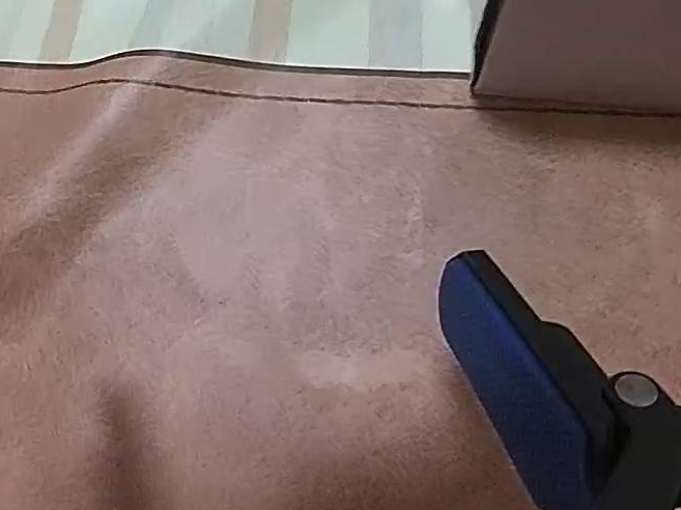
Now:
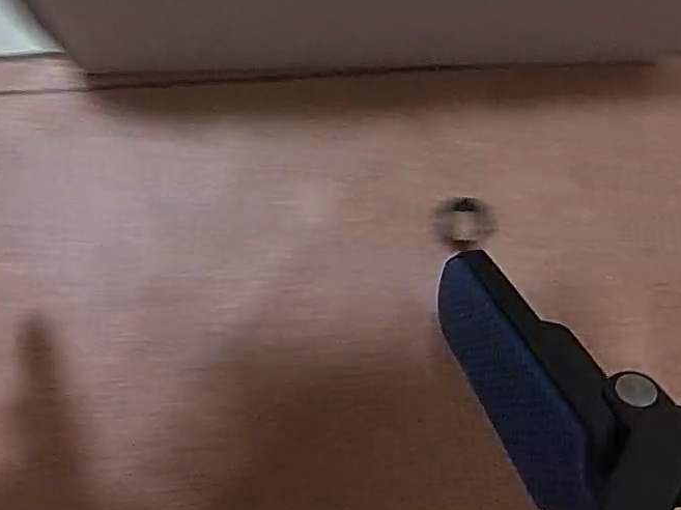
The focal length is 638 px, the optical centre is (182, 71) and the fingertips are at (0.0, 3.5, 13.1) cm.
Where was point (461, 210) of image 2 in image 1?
out of view
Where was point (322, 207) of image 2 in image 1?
[656, 220]
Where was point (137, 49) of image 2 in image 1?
[550, 78]
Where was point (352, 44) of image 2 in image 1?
out of view
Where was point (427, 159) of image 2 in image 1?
out of view
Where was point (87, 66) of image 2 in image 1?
[484, 88]
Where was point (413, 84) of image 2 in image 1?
out of view
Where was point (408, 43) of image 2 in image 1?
out of view
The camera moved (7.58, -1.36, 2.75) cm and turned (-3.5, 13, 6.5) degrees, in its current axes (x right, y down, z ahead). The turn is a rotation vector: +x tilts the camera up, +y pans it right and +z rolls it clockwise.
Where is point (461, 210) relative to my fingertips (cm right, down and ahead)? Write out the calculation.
Same point in image 1: out of view, so can't triangulate
Depth: about 15.1 cm
Right of the camera: about 7.2 cm
Down from the camera: about 3.6 cm
From the fingertips = (right, down, depth) - fingertips = (7.2, 3.6, 15.1) - (0.0, 3.5, 13.1) = (7.2, 0.1, 2.0) cm
Between the fingers? no
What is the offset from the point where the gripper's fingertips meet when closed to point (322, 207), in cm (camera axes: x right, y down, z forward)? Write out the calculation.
Same point in image 1: (656, 220)
Lens distortion: too large to triangulate
Depth: about 15.5 cm
Right of the camera = (x - centre x) * depth / focal length = (322 - 182) * 15.5 / 638 = 3.4 cm
Down from the camera = (y - centre y) * depth / focal length = (207 - 71) * 15.5 / 638 = 3.3 cm
From the fingertips = (right, down, depth) - fingertips = (3.4, 3.3, 15.5) - (0.0, 3.5, 13.1) = (3.4, -0.2, 2.4) cm
Between the fingers? no
